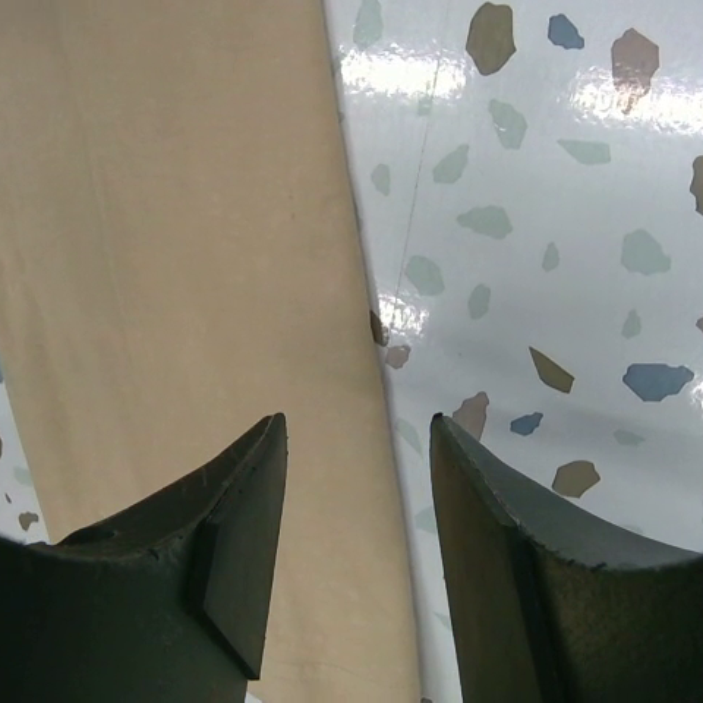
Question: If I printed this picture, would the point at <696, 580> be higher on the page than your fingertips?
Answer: no

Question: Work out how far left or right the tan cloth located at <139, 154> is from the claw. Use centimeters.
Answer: 9 centimeters left

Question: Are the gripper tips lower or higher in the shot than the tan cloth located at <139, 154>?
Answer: lower

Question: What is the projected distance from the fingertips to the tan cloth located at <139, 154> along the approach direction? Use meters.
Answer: 0.12 meters

